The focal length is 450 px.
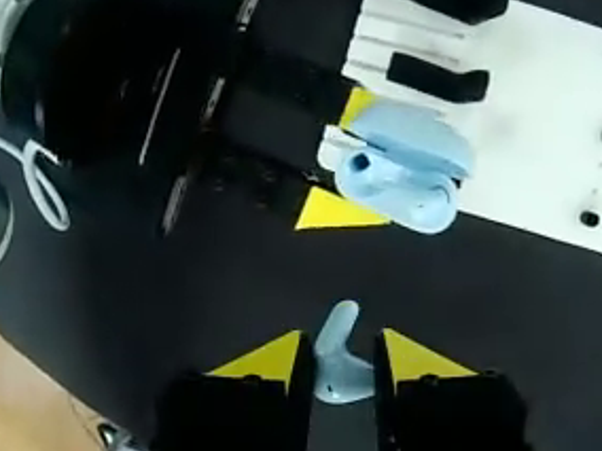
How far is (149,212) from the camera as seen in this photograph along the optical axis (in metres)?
0.372

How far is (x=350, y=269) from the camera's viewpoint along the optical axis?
1.068 feet

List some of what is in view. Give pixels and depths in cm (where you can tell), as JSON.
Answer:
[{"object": "open case", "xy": [412, 170], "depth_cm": 16.4}, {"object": "pale blue earbud", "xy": [340, 339]}]

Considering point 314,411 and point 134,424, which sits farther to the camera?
point 134,424

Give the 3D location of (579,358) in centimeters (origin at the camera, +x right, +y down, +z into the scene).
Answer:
(20.4, 10.8, 28.1)

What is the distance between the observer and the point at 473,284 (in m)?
0.300

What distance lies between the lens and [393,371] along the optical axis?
3.58 inches

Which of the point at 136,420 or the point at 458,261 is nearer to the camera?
the point at 458,261

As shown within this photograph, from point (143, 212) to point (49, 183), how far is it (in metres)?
0.125

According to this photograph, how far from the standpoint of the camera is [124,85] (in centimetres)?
15.4

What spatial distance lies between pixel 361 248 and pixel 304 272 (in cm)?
4.7

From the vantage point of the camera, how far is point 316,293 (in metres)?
0.335

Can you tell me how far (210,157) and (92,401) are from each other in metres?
0.375

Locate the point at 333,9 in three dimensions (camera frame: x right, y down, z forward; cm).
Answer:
(2.2, -16.3, 31.1)

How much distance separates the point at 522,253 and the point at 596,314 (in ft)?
0.259

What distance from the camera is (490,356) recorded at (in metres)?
0.300

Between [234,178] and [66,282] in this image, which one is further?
[66,282]

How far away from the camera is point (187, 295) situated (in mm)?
368
